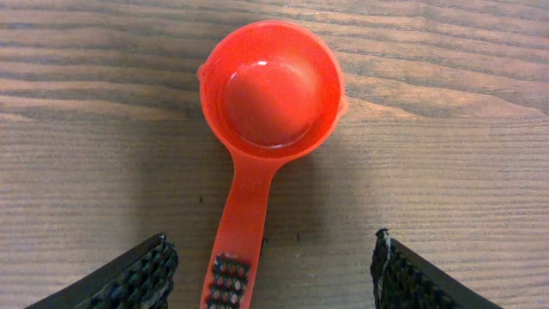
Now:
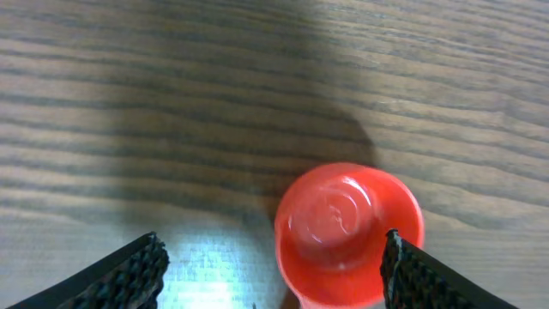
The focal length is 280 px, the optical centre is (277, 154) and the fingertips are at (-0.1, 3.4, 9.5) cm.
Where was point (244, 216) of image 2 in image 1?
[187, 111]
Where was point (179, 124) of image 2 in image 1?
[127, 38]
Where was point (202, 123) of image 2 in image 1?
[147, 36]
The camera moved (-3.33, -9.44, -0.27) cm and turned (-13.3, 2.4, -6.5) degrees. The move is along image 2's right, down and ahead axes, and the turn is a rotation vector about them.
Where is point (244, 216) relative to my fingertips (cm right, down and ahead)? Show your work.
Same point in image 1: (187, 111)
Lens distortion: small
Corrected for the turn = (187, 111) rotated by (13.3, -2.4, 6.5) degrees = (177, 28)
Parallax in y = 28 − 216 = -188 px
Pixels from centre = 28 − 154 = -126 px
Depth = (focal length × move down − pixels from centre × move ahead) / parallax = (280 × (-9.44) − (-126) × (-0.27)) / (-188) = (-2643.2 − 34.02) / (-188) = -2677.22 / (-188) = 14.2 cm
Right of the camera = (x − centre x) × depth / focal length = (244 − 277) × 14.2 / 280 = -1.7 cm
Down from the camera = (y − centre y) × depth / focal length = (216 − 154) × 14.2 / 280 = 3.1 cm
From the fingertips = (right, down, depth) − fingertips = (-1.7, 3.1, 14.2) − (-0.1, 3.4, 9.5) = (-1.6, -0.3, 4.7) cm
Would closing now pinch that exact spot? no
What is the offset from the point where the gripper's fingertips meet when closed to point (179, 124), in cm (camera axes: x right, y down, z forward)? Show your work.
Same point in image 1: (127, 38)
Lens distortion: small
Corrected for the turn = (127, 38) rotated by (13.3, -2.4, 6.5) degrees = (108, -74)
Parallax in y = -74 − 124 = -198 px
Pixels from centre = -74 − 154 = -228 px
Depth = (focal length × move down − pixels from centre × move ahead) / parallax = (280 × (-9.44) − (-228) × (-0.27)) / (-198) = (-2643.2 − 61.56) / (-198) = -2704.76 / (-198) = 13.7 cm
Right of the camera = (x − centre x) × depth / focal length = (179 − 277) × 13.7 / 280 = -4.8 cm
Down from the camera = (y − centre y) × depth / focal length = (124 − 154) × 13.7 / 280 = -1.5 cm
From the fingertips = (right, down, depth) − fingertips = (-4.8, -1.5, 13.7) − (-0.1, 3.4, 9.5) = (-4.7, -4.9, 4.2) cm
Would closing now pinch that exact spot? no
